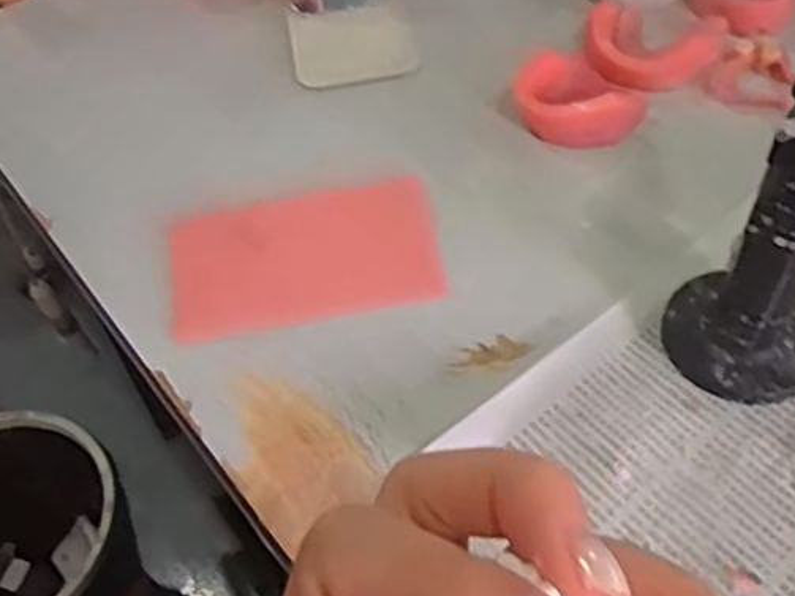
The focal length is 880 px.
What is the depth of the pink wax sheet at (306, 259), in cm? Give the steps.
Opposite edges: (170, 284), (435, 233)
Real size ≈ 12.0 cm
Size in the image = √((435 - 170)² + (284 - 233)²) = 270 px
Depth = focal length · real size / size in the image = 880 · 12.0 / 270 = 39.1 cm
